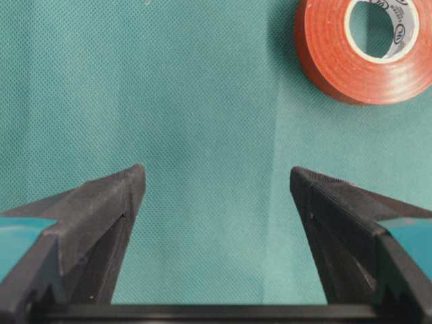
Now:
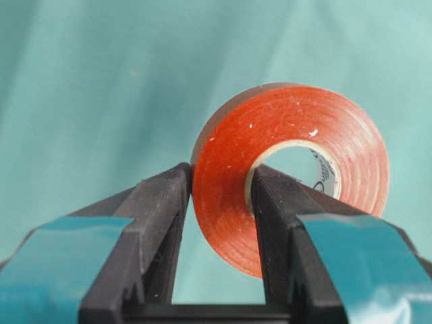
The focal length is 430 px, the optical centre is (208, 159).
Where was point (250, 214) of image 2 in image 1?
moved
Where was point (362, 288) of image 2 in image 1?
on the gripper
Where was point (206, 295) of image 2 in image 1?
hidden
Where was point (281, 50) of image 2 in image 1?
out of view
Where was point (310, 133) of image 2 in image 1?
out of view
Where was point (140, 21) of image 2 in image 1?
out of view
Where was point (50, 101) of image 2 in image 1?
[75, 45]
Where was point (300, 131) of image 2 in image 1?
out of view
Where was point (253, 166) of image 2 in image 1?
moved
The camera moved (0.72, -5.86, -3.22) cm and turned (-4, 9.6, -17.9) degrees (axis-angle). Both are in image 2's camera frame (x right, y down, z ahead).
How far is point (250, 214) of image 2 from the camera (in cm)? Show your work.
Match in image 1: it moved, so can't triangulate
Depth by eye ≈ 14.8 cm
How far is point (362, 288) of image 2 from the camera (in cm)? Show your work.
Match in image 1: it moves with the camera, so can't triangulate
Depth by eye ≈ 6.8 cm
